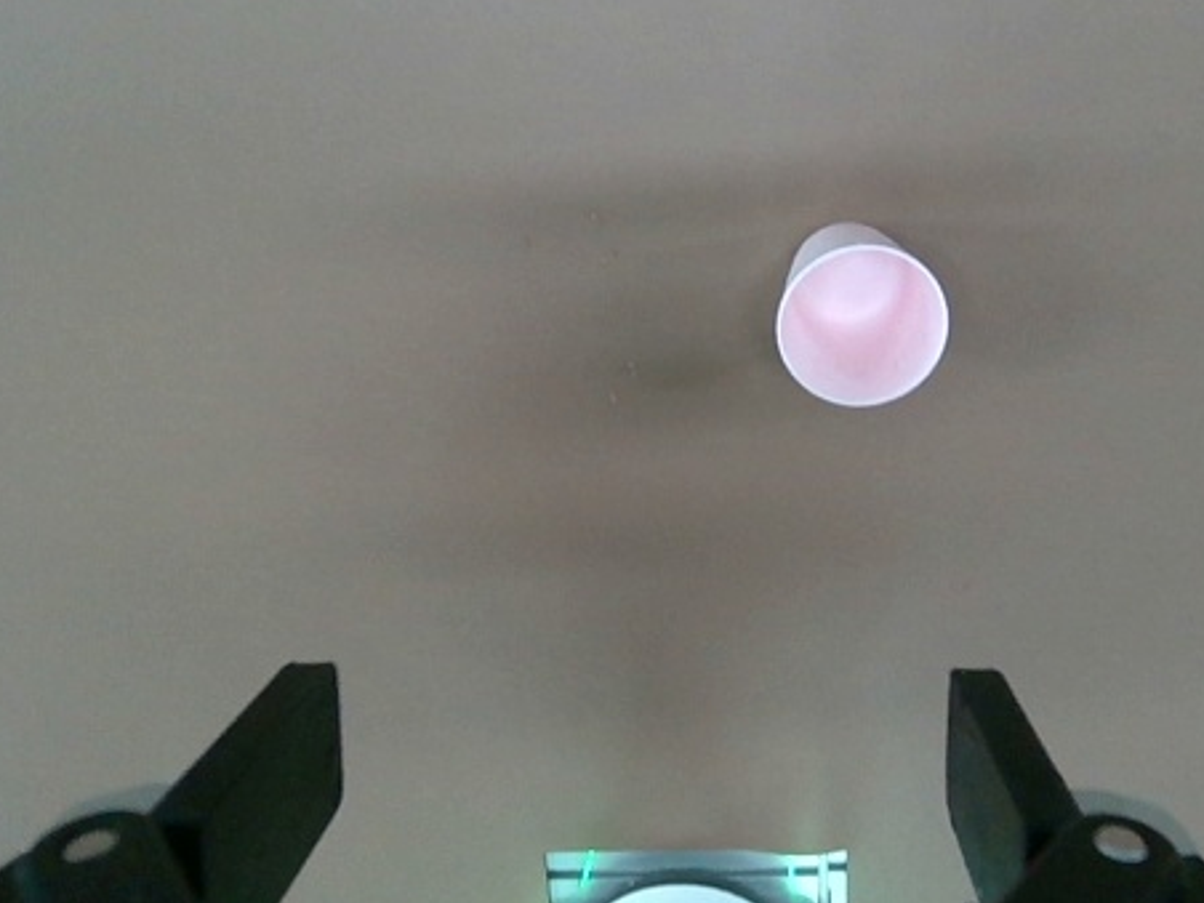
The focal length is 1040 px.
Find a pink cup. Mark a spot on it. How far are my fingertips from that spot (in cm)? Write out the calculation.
Where the fingertips would meet: pixel (649, 692), depth ≈ 16.4 cm
Pink cup: pixel (864, 320), depth ≈ 53.0 cm
Forward = object depth − fingertip depth = 53.0 − 16.4 = 36.6 cm
Right of the fingertips ≈ 8.7 cm
Down from the fingertips ≈ -5.2 cm
Total distance = √(forward² + right² + down²) = √(36.6² + 8.7² + (-5.2)²) = 38.0 cm
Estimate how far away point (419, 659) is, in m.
0.625
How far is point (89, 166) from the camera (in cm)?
53.2
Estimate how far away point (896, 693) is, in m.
0.625
